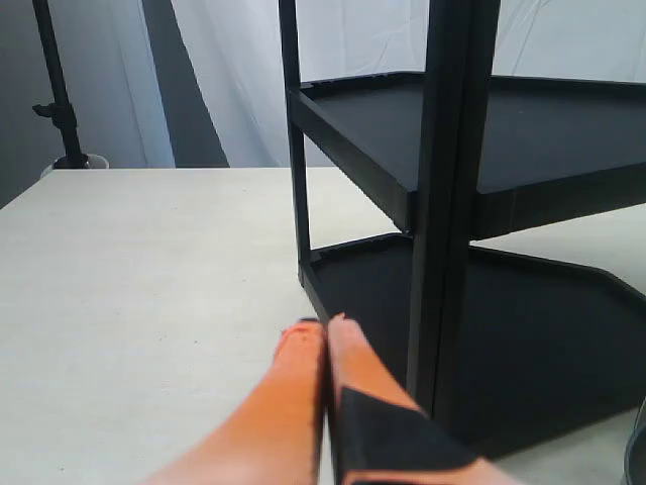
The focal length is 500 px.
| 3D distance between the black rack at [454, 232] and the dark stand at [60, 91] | 82cm |
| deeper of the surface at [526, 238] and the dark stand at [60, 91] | the dark stand at [60, 91] |
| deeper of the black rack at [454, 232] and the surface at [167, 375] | the surface at [167, 375] |
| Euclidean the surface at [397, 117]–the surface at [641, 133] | 14cm |
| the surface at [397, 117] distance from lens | 34cm |
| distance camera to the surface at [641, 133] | 28cm |
